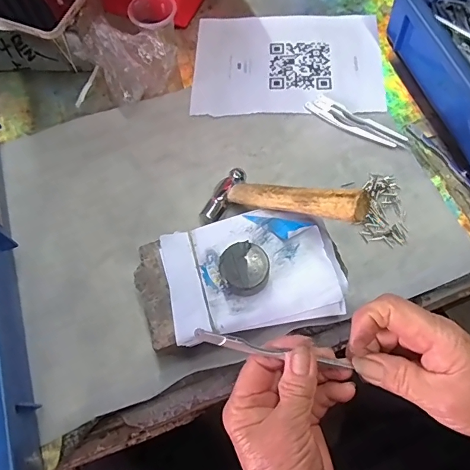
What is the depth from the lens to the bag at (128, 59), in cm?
45.6
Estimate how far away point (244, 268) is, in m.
0.313
